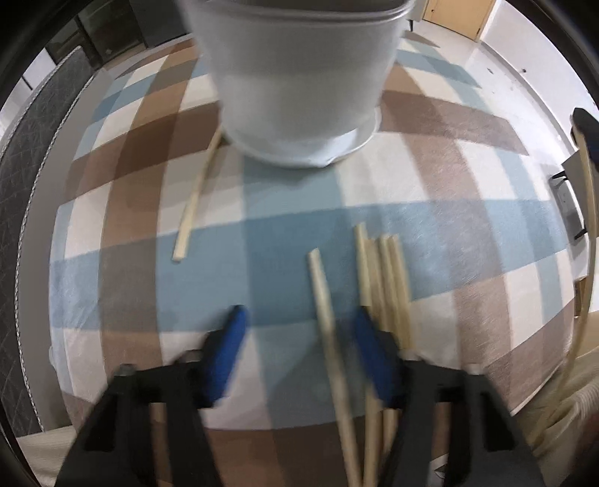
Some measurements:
Based on this photo, what's the distance between the spot at pixel (240, 308) and the white plastic utensil holder near (299, 75)? [metres] A rough figure will do.
Just about 0.12 meters.
Please tell me the depth of the white plastic utensil holder near (299, 75) as seen from the camera. [metres] A rough figure will do.
I'd estimate 0.07 meters.
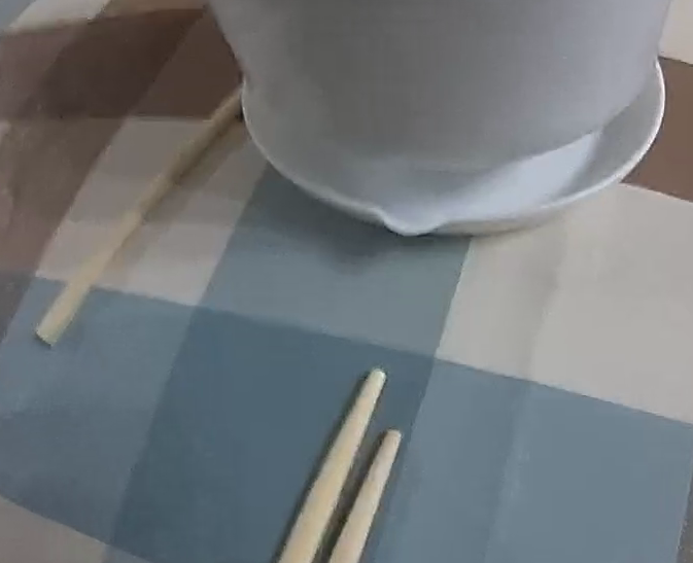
Based on this photo, what's the distance between the single chopstick near (138, 216) and the spot at pixel (508, 69)? [metres] A rough figure will do.
Just about 0.12 meters.
Please tell me the depth of the spot at pixel (298, 41) as seen from the camera. [metres] A rough figure will do.
I'd estimate 0.11 meters.
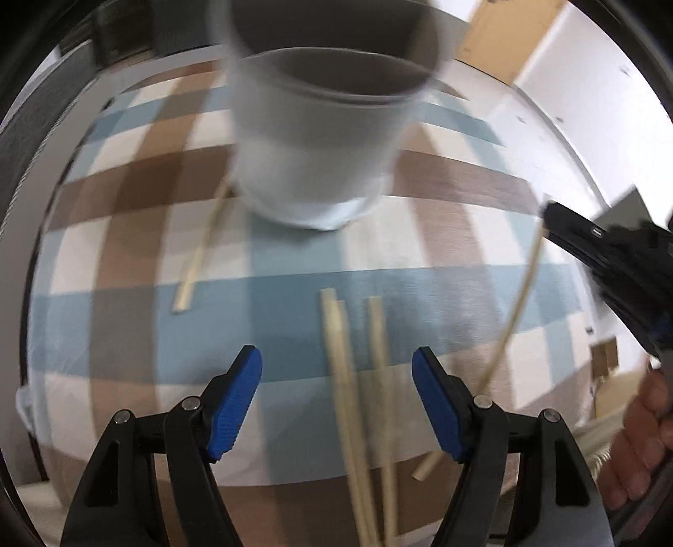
Based on this photo, what's the distance between the spot at pixel (196, 389) and the spot at pixel (470, 142)? [metres] A rough figure will do.
Just about 0.43 meters.
Please tell me the depth of the spot at pixel (470, 142) as seen from the camera. [metres] A rough figure will do.
I'd estimate 0.30 meters.
